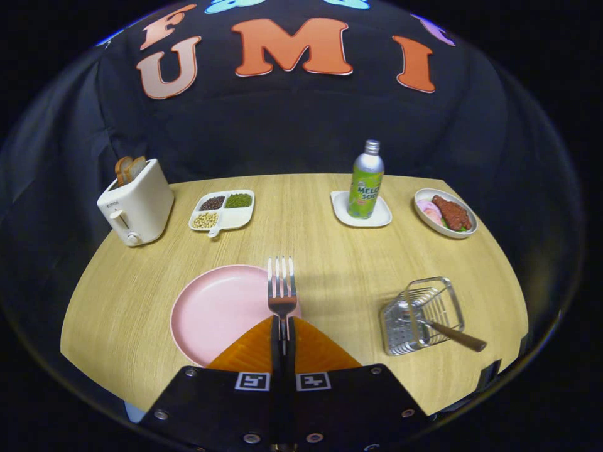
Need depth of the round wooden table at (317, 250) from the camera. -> About 39.0 centimetres
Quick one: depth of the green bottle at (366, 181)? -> About 37.8 centimetres
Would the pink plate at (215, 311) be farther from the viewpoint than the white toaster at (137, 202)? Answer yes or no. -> No
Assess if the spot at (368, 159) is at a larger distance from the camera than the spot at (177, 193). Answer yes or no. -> No
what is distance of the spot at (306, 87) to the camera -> About 48.1 centimetres
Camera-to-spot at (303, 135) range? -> About 60.8 centimetres
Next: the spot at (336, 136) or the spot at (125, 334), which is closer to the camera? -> The spot at (125, 334)
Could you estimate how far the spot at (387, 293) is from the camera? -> About 30.6 centimetres
